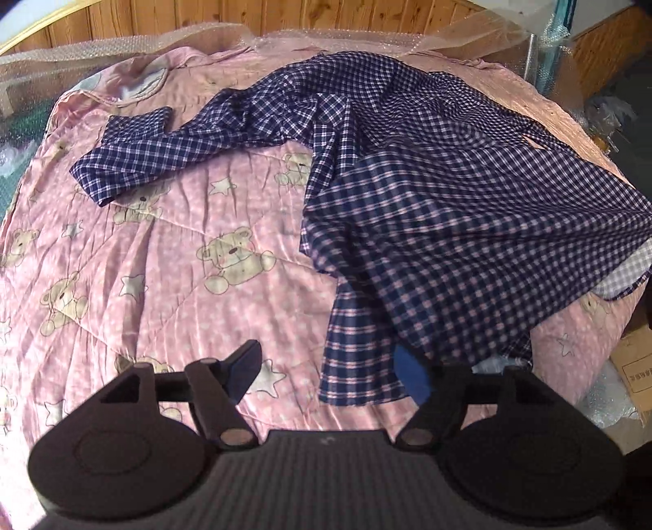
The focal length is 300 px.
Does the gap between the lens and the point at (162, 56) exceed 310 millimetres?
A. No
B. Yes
B
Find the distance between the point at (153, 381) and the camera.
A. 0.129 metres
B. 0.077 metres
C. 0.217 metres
B
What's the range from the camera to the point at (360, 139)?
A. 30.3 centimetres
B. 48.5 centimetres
A
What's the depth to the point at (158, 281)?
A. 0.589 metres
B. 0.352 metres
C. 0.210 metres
C
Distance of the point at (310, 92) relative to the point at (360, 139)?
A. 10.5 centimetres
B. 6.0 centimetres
A
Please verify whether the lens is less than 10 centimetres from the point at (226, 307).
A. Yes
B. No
B
